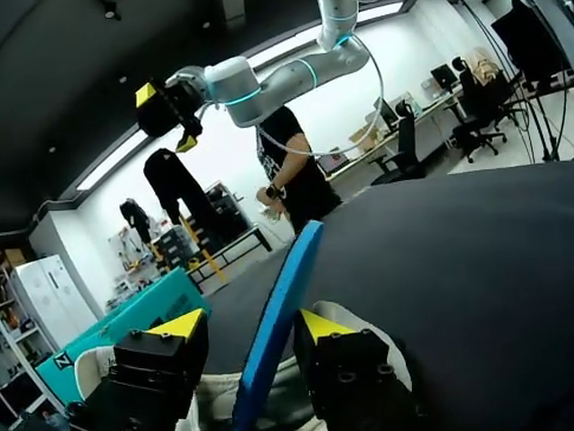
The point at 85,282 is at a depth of 2.4 m.
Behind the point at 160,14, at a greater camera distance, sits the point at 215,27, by 0.7 m.
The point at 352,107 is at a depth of 3.2 m.
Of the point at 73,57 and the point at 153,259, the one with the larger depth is the point at 153,259.
